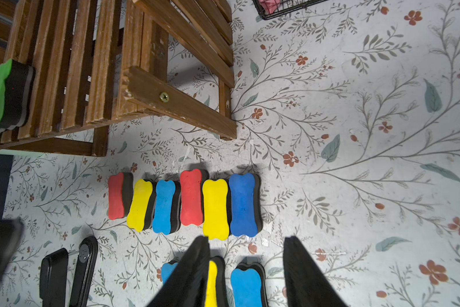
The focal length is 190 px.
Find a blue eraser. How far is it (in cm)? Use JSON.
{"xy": [245, 224], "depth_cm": 23.5}
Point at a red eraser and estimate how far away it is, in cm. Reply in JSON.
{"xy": [192, 179], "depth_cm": 27.7}
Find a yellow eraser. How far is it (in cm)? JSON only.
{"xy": [215, 188], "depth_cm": 26.1}
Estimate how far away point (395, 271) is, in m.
0.19
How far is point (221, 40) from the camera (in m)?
0.28
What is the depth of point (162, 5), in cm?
17.0
